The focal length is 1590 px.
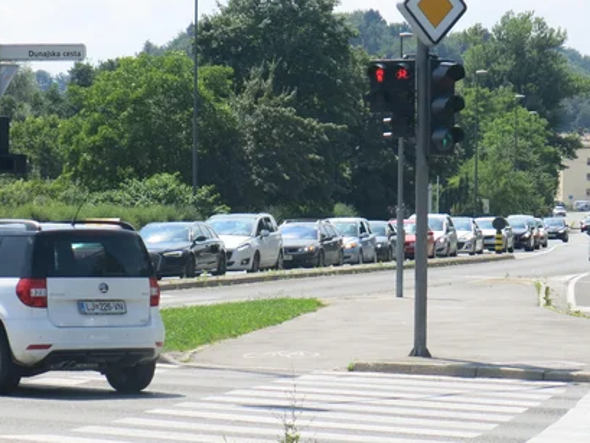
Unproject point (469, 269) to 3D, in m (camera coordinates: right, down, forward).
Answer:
(6.17, 1.68, 56.27)

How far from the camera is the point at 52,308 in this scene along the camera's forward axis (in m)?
16.1

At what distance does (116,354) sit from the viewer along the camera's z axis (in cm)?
1627

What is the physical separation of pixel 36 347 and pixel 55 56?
284 inches

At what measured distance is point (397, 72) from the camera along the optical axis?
63.7ft

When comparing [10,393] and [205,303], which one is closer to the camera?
[10,393]

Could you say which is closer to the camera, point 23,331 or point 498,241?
point 23,331

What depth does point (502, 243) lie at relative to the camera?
75.1 metres

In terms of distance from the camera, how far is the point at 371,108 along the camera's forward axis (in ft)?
64.6

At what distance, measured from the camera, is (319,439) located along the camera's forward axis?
1229 cm

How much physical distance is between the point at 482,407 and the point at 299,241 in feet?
126

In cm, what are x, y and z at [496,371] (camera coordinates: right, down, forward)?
(238, 177, 1873)

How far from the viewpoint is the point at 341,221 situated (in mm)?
61296

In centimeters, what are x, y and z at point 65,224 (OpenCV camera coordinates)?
(-240, 3, 1673)

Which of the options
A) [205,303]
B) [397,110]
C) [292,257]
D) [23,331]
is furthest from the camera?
[292,257]

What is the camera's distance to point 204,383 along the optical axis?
17796mm

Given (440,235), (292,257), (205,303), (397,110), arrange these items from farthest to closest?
(440,235)
(292,257)
(205,303)
(397,110)

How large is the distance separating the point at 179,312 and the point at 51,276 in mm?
12485

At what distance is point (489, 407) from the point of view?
1513 centimetres

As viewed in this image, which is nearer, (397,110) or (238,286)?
(397,110)

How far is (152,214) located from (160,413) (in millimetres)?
48588

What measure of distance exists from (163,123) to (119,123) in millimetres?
2361

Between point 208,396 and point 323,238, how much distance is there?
1532 inches
